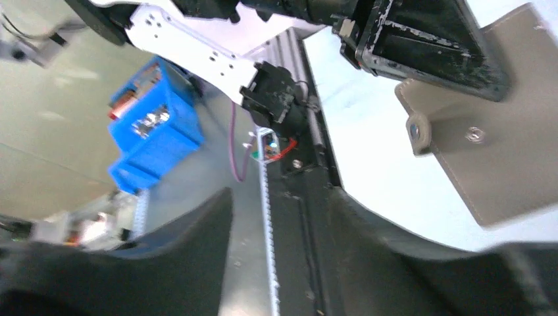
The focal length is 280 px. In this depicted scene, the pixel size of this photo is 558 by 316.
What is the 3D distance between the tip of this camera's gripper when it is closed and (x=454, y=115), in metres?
0.117

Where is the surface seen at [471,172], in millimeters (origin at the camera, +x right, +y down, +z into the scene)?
(114, 8, 168)

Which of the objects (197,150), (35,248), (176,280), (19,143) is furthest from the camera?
(19,143)

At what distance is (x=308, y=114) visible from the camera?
549mm

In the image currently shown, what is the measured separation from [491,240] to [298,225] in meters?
0.254

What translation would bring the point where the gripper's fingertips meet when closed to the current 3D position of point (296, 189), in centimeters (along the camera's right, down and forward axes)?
(2.7, 3.5, 33.8)

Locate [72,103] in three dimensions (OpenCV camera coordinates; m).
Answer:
(-0.894, -0.238, 1.197)

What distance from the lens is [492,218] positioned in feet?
0.543

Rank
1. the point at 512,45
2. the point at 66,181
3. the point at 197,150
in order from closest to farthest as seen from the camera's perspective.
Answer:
the point at 512,45, the point at 197,150, the point at 66,181

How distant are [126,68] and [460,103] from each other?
52.01 inches

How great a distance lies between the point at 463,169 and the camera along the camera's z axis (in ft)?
0.557

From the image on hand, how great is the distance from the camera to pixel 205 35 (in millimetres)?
718

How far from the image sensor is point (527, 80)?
0.155 metres

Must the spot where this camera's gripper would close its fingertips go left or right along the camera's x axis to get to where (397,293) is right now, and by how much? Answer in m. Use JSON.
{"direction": "right", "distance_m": 0.025}

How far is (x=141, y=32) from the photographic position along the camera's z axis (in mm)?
404

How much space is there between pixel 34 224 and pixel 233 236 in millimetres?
640

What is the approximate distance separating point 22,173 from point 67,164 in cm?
19.7

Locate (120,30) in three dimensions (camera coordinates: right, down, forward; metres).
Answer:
(-0.235, -0.187, 0.408)

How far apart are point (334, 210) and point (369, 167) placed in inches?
13.42

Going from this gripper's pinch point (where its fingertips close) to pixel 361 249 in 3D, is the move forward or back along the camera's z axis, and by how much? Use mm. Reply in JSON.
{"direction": "back", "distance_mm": 67}

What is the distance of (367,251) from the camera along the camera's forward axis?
7.7 centimetres

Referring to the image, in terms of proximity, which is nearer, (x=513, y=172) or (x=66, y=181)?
(x=513, y=172)

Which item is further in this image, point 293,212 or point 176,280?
point 293,212

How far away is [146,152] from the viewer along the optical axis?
24.77 inches

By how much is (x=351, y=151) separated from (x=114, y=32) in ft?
1.313

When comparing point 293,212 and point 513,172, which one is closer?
point 513,172

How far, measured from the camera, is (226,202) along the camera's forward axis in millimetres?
120
